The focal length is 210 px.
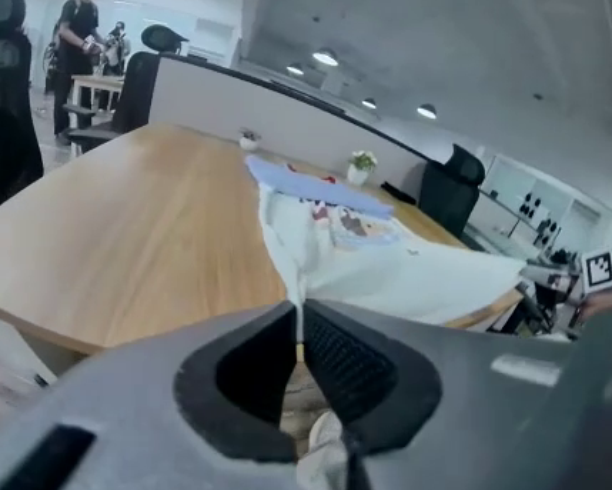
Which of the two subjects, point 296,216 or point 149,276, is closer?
point 149,276

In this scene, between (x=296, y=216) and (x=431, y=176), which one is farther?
(x=431, y=176)

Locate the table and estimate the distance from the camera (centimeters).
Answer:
(114,236), 19.3 centimeters

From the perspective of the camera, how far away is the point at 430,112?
165.48 inches

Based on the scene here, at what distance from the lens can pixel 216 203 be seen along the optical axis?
1.112 ft

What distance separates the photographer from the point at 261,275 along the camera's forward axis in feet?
0.846

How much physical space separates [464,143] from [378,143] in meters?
5.595

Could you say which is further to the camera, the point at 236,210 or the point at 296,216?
the point at 296,216

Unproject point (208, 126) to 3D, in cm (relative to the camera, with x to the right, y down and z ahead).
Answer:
(-37.0, -43.8, 68.5)

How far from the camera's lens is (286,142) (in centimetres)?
81.4

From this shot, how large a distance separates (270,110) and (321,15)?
4580mm

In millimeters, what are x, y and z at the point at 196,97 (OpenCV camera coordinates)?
(-402, -519, 605)

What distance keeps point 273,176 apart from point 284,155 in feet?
1.246

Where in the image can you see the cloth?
(357,252)

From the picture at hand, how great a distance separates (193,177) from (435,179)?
1185mm

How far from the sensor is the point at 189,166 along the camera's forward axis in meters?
0.408

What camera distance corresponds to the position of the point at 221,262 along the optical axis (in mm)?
245

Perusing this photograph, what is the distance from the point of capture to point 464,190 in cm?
113.1

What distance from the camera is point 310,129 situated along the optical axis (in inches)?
31.80
